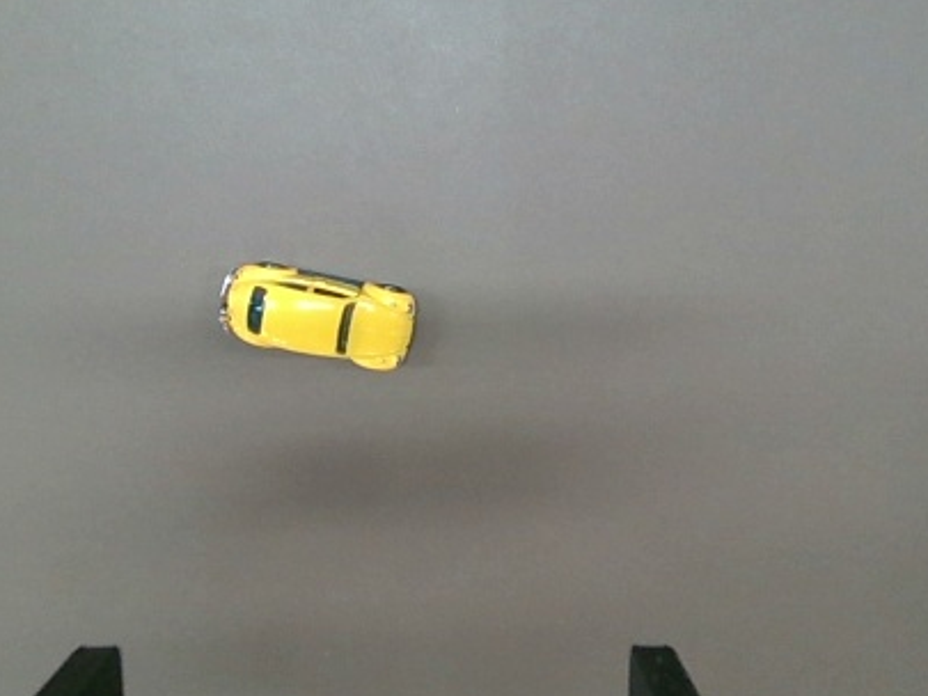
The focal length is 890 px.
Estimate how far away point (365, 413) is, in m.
0.538
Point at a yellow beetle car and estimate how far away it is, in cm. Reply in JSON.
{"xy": [292, 310], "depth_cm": 48.6}
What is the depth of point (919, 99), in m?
0.508
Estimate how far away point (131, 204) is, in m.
0.509
